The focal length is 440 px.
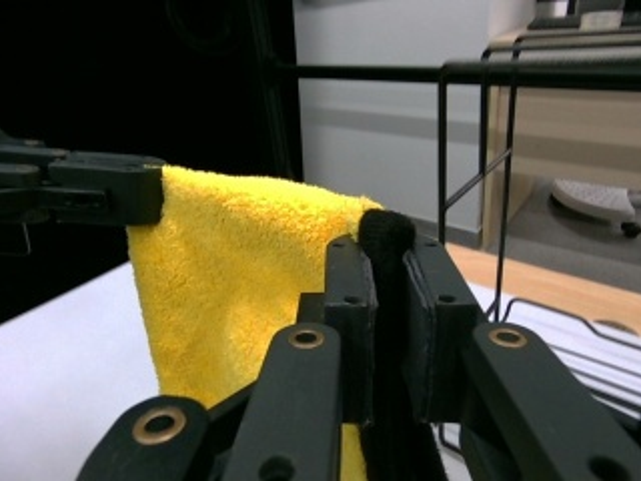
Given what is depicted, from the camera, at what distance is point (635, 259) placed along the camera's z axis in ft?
4.834

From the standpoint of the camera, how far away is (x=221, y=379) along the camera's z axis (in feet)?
0.561

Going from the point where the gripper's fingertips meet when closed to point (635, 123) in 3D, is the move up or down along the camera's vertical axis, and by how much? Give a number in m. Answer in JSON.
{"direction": "up", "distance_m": 0.337}

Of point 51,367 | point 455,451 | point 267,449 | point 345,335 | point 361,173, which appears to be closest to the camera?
point 267,449

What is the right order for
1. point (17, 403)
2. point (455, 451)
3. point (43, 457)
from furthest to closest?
point (17, 403), point (43, 457), point (455, 451)

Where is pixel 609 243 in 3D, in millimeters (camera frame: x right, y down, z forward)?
(1091, 11, 1574)

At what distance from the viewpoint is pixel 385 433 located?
8.6cm

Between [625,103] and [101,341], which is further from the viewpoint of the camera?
[625,103]

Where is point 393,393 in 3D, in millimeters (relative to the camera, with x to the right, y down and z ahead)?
(15, 31, 86)

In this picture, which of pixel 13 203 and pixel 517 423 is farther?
pixel 13 203

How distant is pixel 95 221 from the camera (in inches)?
6.98

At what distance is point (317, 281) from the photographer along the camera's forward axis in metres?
0.124

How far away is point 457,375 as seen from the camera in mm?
75

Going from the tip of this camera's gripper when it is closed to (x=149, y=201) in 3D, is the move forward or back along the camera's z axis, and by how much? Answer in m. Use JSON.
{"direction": "forward", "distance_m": 0.066}

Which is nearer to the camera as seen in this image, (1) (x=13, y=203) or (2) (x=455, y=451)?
(1) (x=13, y=203)

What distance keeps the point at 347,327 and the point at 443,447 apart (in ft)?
0.947

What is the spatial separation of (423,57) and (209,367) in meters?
1.492

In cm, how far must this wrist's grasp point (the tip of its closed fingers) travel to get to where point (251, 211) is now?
5.2

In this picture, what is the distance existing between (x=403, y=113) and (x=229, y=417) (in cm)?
167.9

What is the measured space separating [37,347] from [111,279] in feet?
0.412

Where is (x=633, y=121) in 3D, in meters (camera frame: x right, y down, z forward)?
(0.883, -0.336, 1.170)

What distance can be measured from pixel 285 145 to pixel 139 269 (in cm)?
153.2

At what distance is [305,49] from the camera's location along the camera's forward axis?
1.754 m

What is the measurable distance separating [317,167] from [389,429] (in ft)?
6.562

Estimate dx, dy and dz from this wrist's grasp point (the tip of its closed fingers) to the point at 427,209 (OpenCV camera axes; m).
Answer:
(0.422, -0.133, 1.637)

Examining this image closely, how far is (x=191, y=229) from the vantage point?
174mm

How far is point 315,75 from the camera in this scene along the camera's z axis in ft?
4.565
